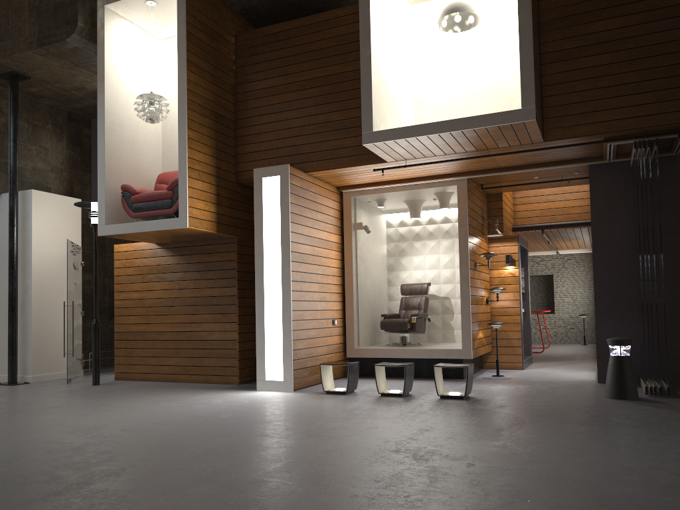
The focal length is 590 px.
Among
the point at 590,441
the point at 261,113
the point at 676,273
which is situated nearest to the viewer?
the point at 590,441

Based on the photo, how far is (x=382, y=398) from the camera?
7083mm

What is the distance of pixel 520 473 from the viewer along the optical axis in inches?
148

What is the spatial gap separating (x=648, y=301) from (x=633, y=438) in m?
2.98

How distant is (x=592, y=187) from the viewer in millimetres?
8200

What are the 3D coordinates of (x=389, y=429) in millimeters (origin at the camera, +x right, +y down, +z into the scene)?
(441, 1292, 5243)

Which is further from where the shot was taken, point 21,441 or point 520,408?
point 520,408

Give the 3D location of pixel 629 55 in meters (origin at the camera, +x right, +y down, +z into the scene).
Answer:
(3.34, -2.64, 6.79)

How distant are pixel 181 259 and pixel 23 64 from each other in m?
3.98

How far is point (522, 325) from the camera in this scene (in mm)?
10074

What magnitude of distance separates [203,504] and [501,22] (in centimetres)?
752

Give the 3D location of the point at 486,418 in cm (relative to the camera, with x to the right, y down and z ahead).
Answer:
(141, 129, 565)

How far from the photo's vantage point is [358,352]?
30.8 ft

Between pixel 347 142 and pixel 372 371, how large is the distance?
3.64m

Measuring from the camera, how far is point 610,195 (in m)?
8.10

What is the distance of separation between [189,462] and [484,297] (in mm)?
6622

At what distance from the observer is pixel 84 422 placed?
19.5ft

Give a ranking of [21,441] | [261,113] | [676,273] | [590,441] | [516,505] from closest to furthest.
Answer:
[516,505] → [590,441] → [21,441] → [676,273] → [261,113]

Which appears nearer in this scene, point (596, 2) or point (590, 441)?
point (590, 441)

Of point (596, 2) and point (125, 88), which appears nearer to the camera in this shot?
point (596, 2)

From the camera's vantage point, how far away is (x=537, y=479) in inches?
142

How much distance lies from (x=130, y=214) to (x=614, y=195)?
680 centimetres

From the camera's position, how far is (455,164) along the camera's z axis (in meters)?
8.15
